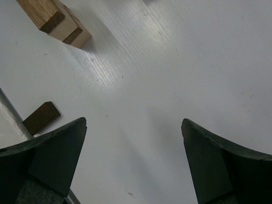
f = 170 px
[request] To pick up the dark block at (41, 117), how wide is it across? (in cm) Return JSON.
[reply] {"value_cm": 3}
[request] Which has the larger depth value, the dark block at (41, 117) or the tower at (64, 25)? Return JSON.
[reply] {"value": "dark block"}
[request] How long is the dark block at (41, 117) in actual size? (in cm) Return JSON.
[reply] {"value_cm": 6}
